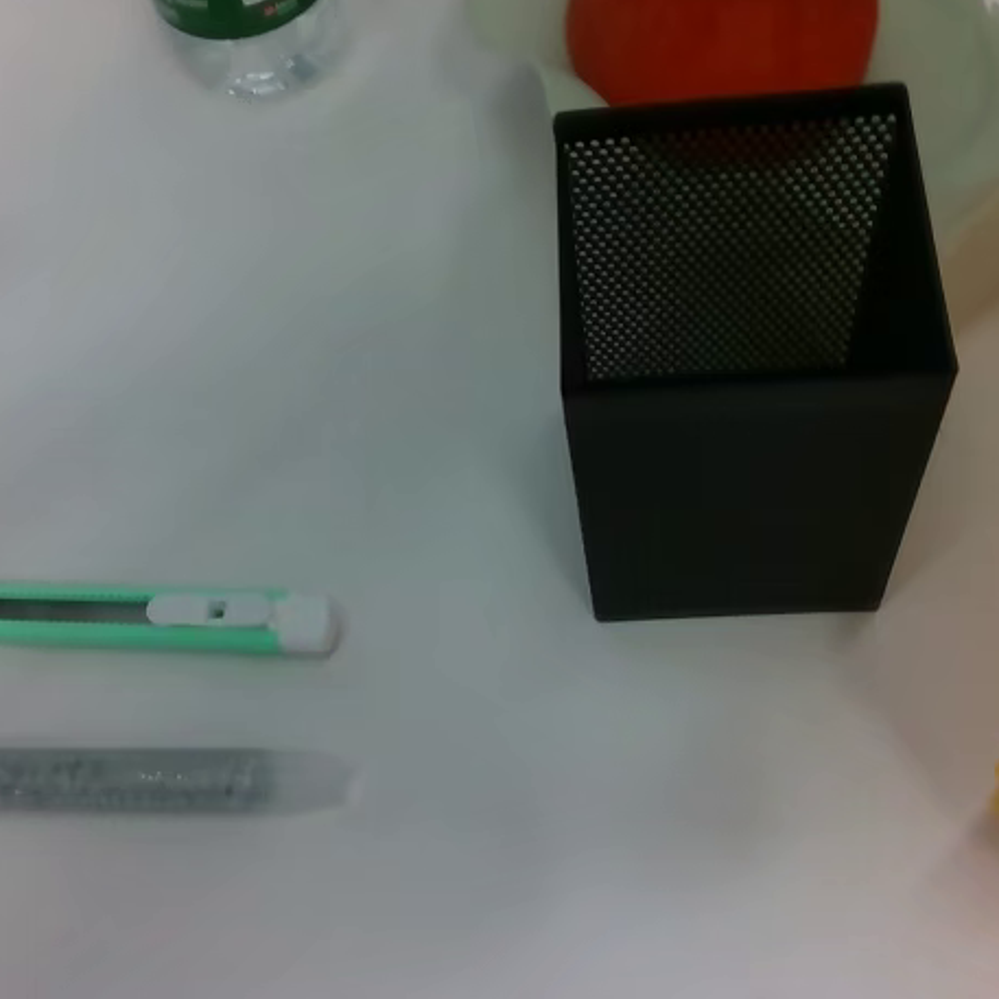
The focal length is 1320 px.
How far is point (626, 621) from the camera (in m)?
0.34
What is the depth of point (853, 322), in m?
0.33
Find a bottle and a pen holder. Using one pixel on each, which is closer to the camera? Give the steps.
Bottle: at (254, 16), depth ~ 41.4 cm
Pen holder: at (759, 355), depth ~ 34.6 cm
Depths: 34.6 < 41.4
Answer: pen holder
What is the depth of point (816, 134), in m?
0.28
